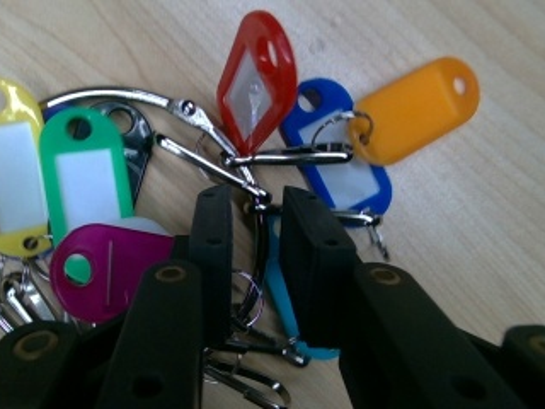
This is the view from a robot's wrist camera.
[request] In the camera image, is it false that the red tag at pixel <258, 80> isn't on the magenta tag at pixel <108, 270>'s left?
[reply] no
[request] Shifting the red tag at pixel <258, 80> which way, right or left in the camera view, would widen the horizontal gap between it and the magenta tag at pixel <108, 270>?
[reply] right
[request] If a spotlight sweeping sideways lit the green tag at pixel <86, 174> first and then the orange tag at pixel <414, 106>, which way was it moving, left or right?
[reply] right
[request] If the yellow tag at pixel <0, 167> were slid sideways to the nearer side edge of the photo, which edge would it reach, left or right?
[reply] left
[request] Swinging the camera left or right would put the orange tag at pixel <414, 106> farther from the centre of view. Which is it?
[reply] left
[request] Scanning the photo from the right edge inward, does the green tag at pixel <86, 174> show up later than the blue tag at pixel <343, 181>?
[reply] yes
